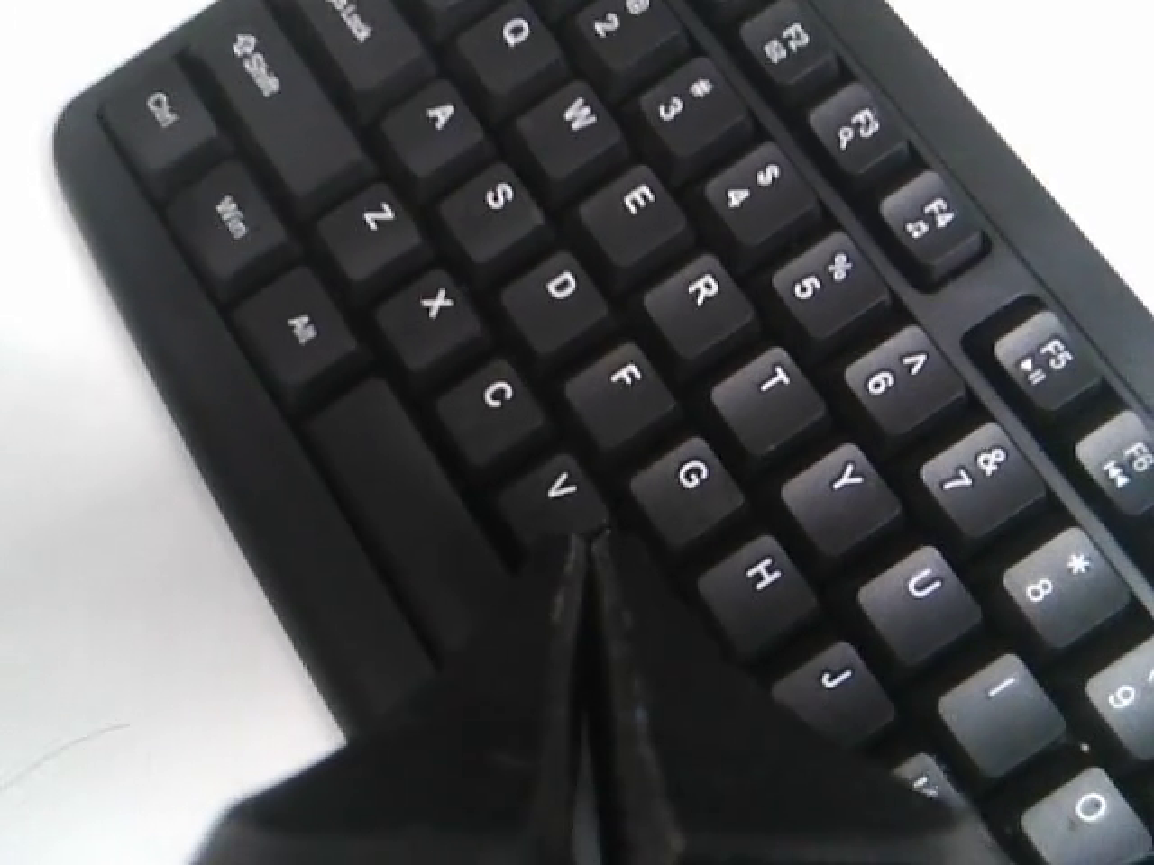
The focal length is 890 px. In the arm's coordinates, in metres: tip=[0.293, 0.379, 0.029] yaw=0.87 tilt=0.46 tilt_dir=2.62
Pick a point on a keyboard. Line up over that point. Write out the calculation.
Keyboard: at (478, 278)
Where the gripper would land: (594, 621)
Gap right in the picture: about -0.020 m
Gap up in the picture: about 0.056 m
Picture right, in the arm's axes = (cos(yaw), sin(yaw)) = (cos(0.87), sin(0.87)) = (0.645, 0.764)
Picture up, in the arm's axes = (-sin(yaw), cos(yaw)) = (-0.764, 0.645)
Move = gap right * picture right + gap up * picture up = -0.020 * (0.645, 0.764) + 0.056 * (-0.764, 0.645) = (-0.056, 0.021) m
New position = tip + move = (0.293, 0.379) + (-0.056, 0.021) = (0.237, 0.400) m
Distance to move = sqrt((-0.056)^2 + 0.021^2) = 0.060 m
Lined up before the move (within 0.02 m)? 0.060 >= 0.02, so no
